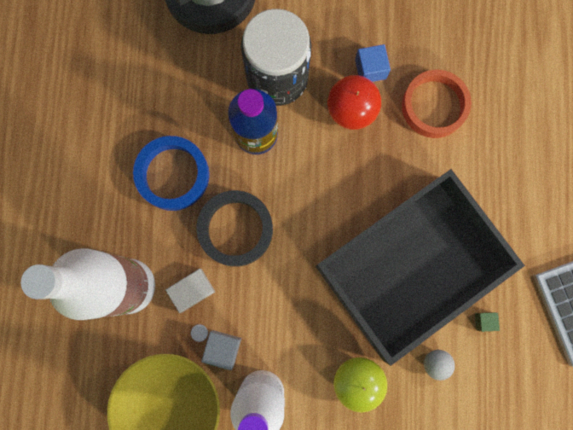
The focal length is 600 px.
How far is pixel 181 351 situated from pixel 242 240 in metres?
0.172

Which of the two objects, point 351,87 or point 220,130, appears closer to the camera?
point 351,87

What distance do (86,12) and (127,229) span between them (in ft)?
1.078

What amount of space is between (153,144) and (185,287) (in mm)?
203

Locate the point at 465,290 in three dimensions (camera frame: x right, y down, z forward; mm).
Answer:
(248, 104, 822)

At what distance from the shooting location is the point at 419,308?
0.818 m

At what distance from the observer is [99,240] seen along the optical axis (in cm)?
83.2

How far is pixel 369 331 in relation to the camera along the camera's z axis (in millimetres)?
759

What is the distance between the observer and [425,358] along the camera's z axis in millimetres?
790

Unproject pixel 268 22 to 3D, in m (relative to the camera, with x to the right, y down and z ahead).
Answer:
(-0.023, -0.238, 0.739)

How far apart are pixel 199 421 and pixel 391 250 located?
0.347 metres

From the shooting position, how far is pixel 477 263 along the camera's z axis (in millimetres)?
827

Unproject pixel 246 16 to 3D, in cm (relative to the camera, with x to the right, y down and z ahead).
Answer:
(-5.8, -28.9, 87.1)

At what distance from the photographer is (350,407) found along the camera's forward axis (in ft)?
2.481

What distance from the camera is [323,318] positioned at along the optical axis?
819 mm

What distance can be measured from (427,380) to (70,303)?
0.480 metres

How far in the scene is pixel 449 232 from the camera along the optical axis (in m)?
0.832

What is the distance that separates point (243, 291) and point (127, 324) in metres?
0.164

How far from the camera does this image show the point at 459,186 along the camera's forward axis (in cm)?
78.4
